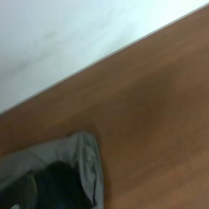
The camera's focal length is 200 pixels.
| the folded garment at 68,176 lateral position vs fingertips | left by 15.3 cm |
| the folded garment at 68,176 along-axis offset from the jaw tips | 27.7 cm |
